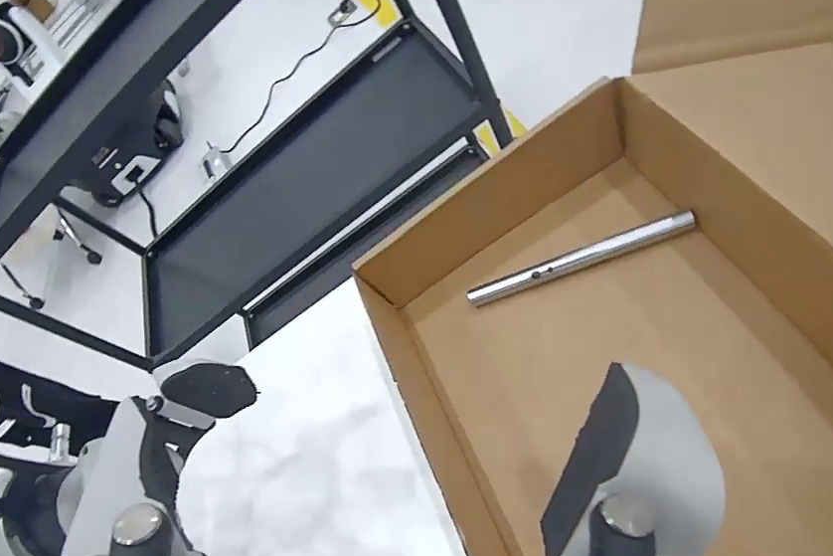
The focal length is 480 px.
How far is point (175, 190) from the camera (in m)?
1.782
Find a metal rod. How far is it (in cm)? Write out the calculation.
Pixel: (655, 232)
Endpoints: (468, 300), (694, 217)
Apparent size = sqrt((694 - 468)**2 + (300 - 217)**2) = 241 px
Real size ~ 16.1 cm
Depth = focal length * real size / apparent size = 480 * 16.1 / 241 = 32.1 cm
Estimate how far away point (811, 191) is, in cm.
22.6
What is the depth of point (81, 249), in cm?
195.5
